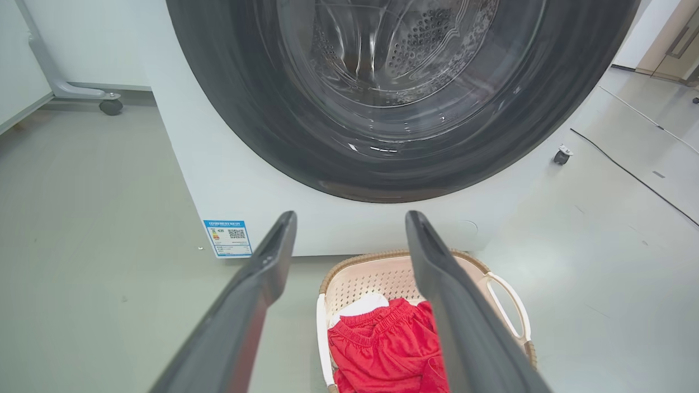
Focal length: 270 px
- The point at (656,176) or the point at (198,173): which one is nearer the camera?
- the point at (198,173)
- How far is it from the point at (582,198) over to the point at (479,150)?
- about 942 millimetres
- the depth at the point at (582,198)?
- about 1018 millimetres
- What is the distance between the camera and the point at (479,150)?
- about 404 millimetres
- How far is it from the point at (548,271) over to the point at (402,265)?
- about 522 millimetres
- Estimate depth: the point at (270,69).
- about 317 millimetres
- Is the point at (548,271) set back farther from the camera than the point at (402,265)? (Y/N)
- Y
